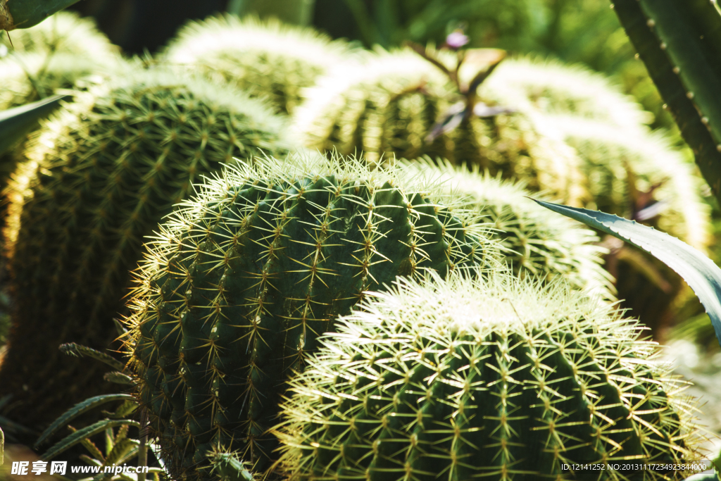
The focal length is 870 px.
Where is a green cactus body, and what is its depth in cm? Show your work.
Location: (410, 114)
Endpoints: (308, 90), (577, 166)
Apparent size = sqrt((577 - 308)**2 + (166 - 90)**2) = 280 px
Real size ~ 43.0 cm
Depth = focal length * real size / apparent size = 870 * 43.0 / 280 = 133.6 cm
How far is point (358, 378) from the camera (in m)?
0.745
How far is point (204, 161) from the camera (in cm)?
110.5
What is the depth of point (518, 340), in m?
0.741
